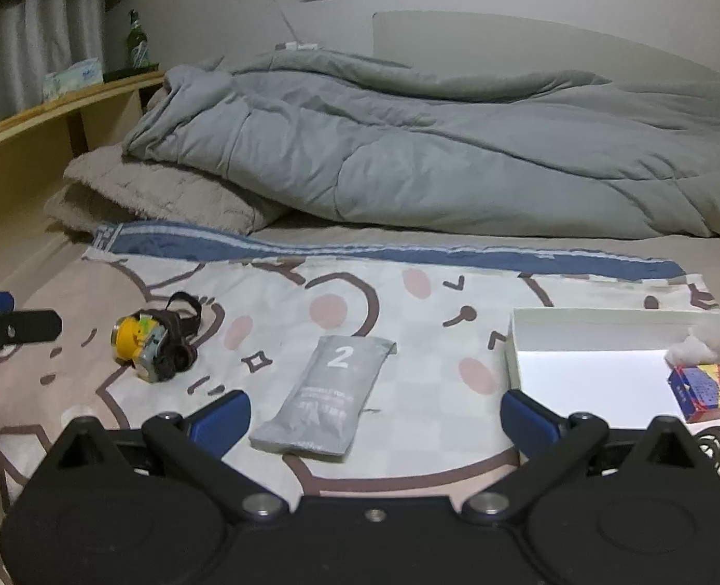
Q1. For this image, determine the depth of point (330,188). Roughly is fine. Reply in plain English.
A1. I'd say 24 inches.

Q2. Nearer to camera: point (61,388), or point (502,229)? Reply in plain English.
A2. Point (61,388).

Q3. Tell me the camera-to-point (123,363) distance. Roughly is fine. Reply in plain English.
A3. Looks like 15 inches.

